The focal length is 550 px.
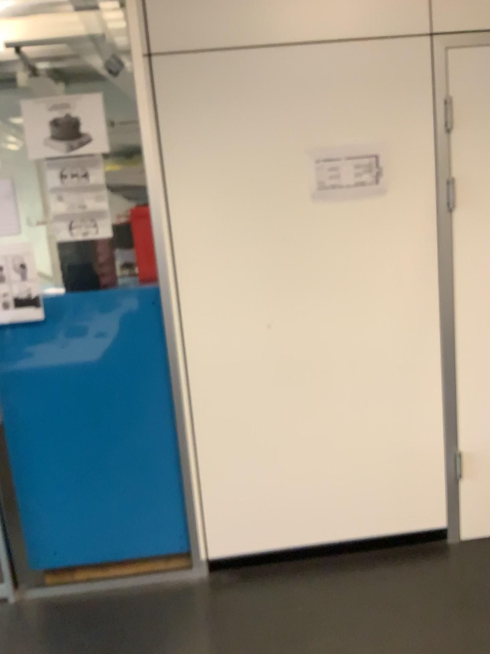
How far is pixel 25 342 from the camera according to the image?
2.21m

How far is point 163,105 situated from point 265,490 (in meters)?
1.59

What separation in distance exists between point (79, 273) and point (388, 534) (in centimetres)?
172

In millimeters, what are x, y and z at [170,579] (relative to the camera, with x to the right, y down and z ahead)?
(-320, 1086, 2365)

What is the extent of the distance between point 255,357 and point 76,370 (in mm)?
722

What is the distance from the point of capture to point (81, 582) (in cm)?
237

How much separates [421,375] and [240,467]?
849mm

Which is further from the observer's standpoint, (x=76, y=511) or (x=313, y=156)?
(x=76, y=511)

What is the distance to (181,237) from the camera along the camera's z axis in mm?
2143

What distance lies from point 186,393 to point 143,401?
0.62ft

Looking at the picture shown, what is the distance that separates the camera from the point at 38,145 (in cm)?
204

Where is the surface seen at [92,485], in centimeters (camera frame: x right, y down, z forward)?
(-64, 67, 232)

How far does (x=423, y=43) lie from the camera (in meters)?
2.09

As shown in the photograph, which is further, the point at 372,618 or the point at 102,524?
the point at 102,524

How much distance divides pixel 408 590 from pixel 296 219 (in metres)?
1.51

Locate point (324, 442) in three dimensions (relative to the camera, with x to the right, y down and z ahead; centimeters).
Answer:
(33, 49, 233)

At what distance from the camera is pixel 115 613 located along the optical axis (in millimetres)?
2186

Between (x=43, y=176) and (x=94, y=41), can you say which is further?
(x=94, y=41)

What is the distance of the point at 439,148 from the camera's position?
216 centimetres

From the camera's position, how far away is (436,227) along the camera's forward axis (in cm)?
221

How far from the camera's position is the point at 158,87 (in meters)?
2.04

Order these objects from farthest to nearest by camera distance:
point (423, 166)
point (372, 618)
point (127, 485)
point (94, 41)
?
point (94, 41) > point (127, 485) > point (423, 166) > point (372, 618)

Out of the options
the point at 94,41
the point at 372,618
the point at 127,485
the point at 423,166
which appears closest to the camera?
the point at 372,618
